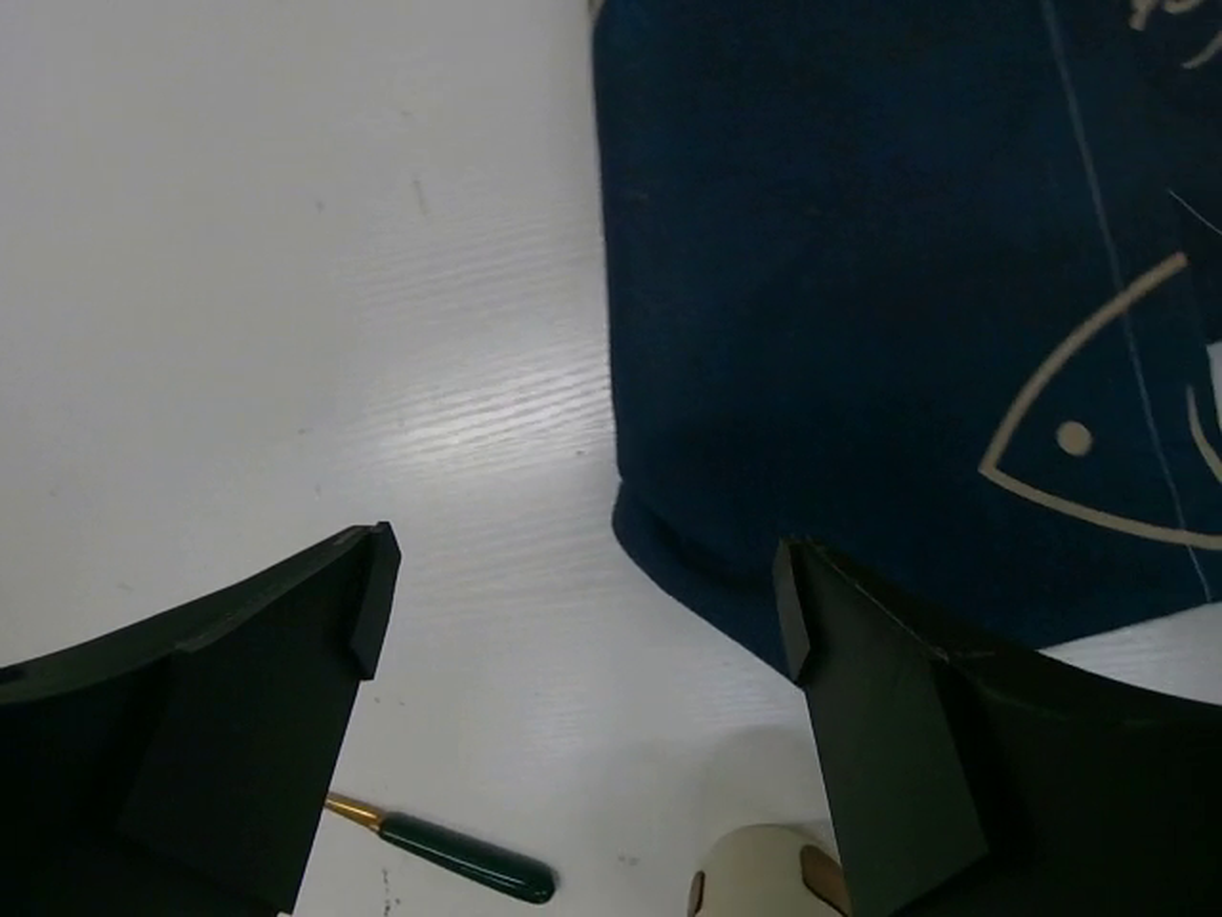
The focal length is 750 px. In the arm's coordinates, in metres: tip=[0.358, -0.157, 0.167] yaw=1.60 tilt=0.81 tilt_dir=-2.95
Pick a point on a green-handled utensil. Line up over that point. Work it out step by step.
Green-handled utensil: pixel (503, 870)
Where the gripper would land: (652, 484)
Offset right in the image ≈ -0.067 m
Offset up in the image ≈ -0.177 m
Image right, in the arm's axes = (cos(yaw), sin(yaw)) = (cos(1.60), sin(1.60)) = (-0.029, 1.000)
Image up, in the arm's axes = (-sin(yaw), cos(yaw)) = (-1.000, -0.029)
Move = offset right × image right + offset up × image up = -0.067 × (-0.029, 1.000) + (-0.177) × (-1.000, -0.029) = (0.179, -0.062) m
Goal = tip + move = (0.358, -0.157) + (0.179, -0.062) = (0.537, -0.219) m
Distance to move = √(0.179² + (-0.062)²) = 0.189 m
Lined up before moving (within 0.02 m)? 0.189 ≥ 0.02, so no
